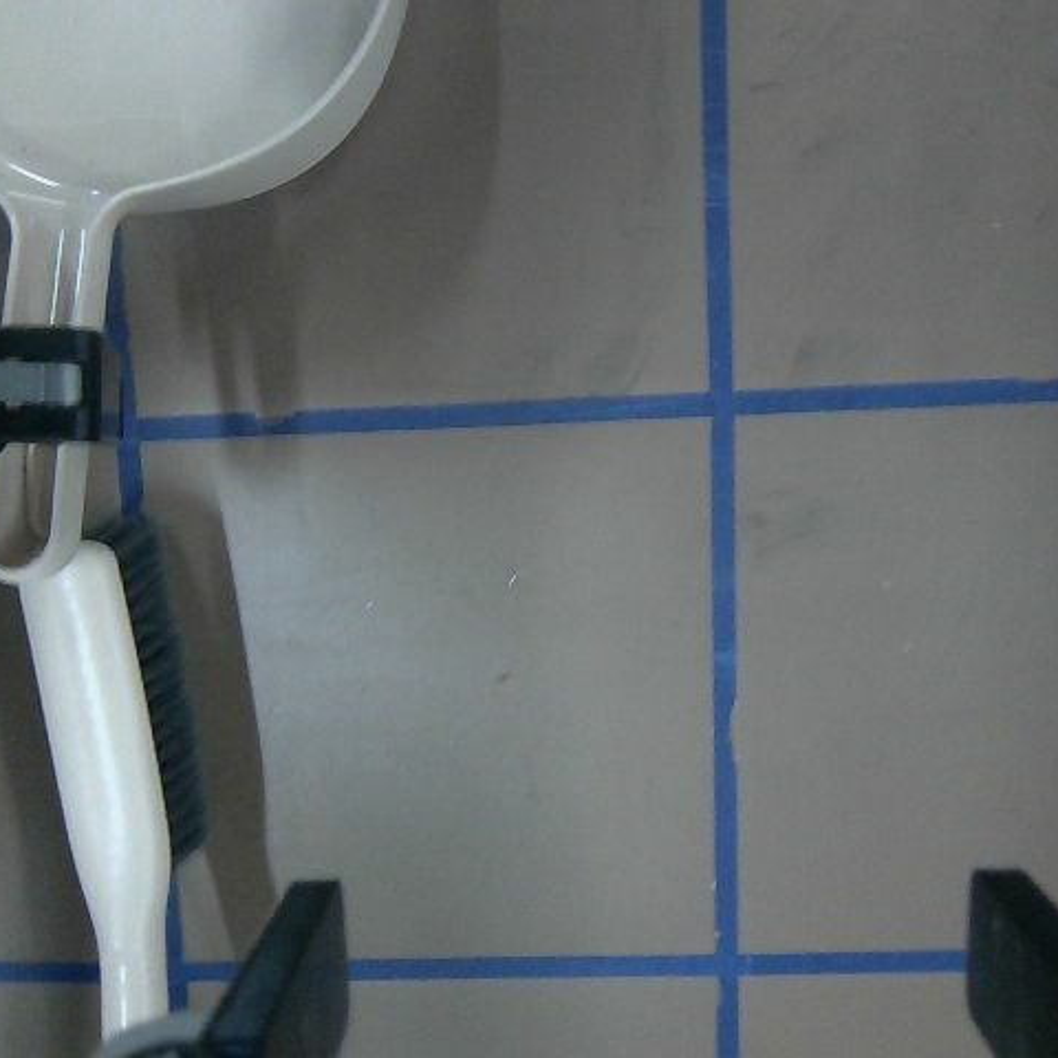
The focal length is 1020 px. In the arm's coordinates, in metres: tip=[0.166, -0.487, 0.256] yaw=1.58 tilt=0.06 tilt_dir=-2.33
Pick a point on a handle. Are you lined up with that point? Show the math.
Handle: at (76, 607)
Spot straight below the gripper: (639, 631)
Error right in the picture ≈ -0.207 m
Error up in the picture ≈ 0.020 m
Picture right, in the arm's axes = (cos(yaw), sin(yaw)) = (cos(1.58), sin(1.58)) = (-0.009, 1.000)
Picture up, in the arm's axes = (-sin(yaw), cos(yaw)) = (-1.000, -0.009)
Move = error right × picture right + error up × picture up = -0.207 × (-0.009, 1.000) + 0.020 × (-1.000, -0.009) = (-0.018, -0.207) m
New position = tip + move = (0.166, -0.487) + (-0.018, -0.207) = (0.148, -0.694) m
Length of the move = √((-0.018)² + (-0.207)²) = 0.208 m
Lined up (within 0.02 m)? 0.208 ≥ 0.02, so no
